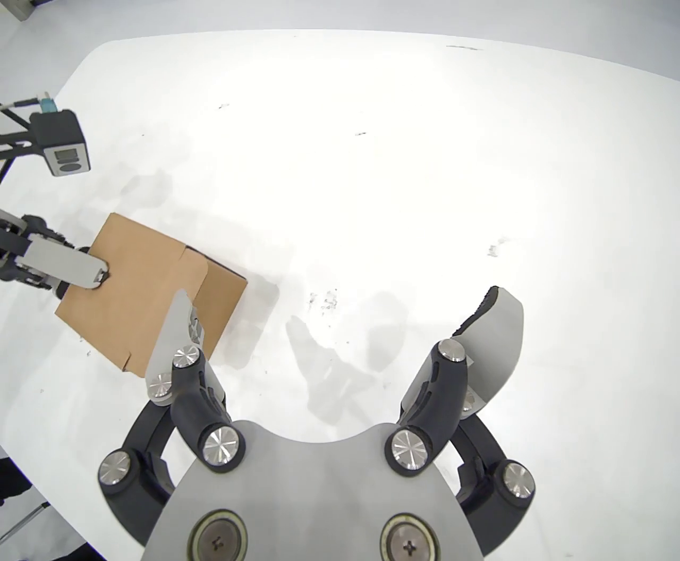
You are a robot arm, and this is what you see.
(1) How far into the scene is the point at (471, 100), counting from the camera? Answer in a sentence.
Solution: I'd say 0.237 m.
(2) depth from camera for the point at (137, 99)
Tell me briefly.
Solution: Around 0.341 m.
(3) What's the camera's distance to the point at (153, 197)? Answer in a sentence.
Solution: That's 0.285 m.
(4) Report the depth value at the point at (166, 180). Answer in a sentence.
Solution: The depth is 0.288 m.
